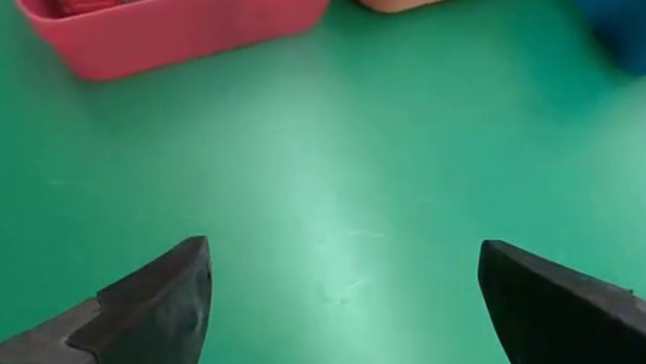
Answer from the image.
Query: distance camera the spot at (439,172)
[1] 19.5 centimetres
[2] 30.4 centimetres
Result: [2] 30.4 centimetres
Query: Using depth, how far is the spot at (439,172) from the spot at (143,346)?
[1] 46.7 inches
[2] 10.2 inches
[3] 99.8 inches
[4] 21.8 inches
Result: [2] 10.2 inches
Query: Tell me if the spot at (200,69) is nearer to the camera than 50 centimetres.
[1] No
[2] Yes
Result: [2] Yes
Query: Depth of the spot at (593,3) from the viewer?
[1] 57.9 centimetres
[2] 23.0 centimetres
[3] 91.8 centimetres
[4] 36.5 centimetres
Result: [4] 36.5 centimetres
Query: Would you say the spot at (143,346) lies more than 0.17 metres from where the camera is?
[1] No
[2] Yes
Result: [1] No
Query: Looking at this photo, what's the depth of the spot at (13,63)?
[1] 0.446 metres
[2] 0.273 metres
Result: [2] 0.273 metres
